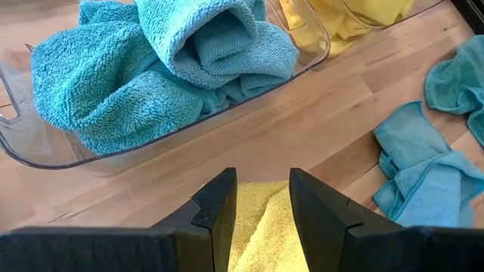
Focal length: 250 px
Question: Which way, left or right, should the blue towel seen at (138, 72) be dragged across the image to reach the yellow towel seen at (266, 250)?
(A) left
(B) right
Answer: B

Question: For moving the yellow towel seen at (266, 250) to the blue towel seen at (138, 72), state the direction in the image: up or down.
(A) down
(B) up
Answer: B

